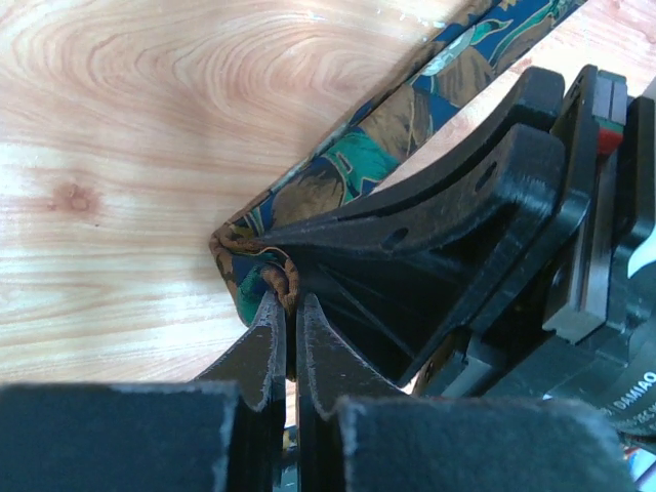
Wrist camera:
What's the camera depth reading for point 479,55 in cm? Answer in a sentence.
Its depth is about 23.8 centimeters.
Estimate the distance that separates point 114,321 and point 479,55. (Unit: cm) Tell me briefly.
Somewhere around 22.0 centimeters.
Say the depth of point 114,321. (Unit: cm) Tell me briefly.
Around 17.0 centimeters.
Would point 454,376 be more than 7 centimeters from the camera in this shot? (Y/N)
Y
